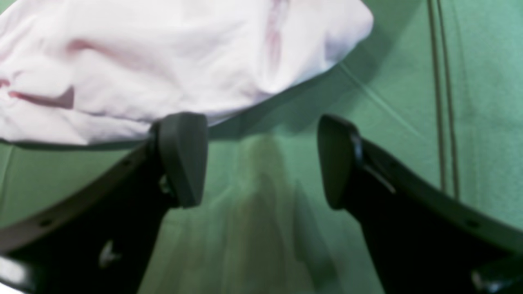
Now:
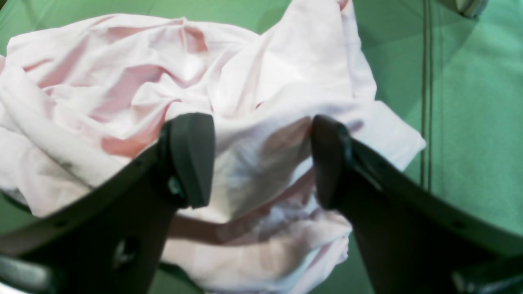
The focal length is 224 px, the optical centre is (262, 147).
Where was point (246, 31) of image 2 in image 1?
out of view
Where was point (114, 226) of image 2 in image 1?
on the gripper
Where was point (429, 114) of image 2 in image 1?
[438, 18]
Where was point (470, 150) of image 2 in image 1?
[501, 54]
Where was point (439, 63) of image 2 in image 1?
out of view
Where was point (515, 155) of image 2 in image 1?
out of view
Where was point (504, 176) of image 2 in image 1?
out of view
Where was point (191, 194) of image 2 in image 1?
on the gripper
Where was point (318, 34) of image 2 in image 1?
out of view
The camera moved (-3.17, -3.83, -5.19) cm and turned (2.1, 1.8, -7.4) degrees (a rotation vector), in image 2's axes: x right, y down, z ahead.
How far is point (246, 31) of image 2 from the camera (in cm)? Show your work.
In image 1: out of view, so can't triangulate
Estimated depth ≈ 27.8 cm
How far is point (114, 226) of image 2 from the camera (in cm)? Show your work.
In image 1: it moves with the camera, so can't triangulate
Estimated depth ≈ 6.1 cm
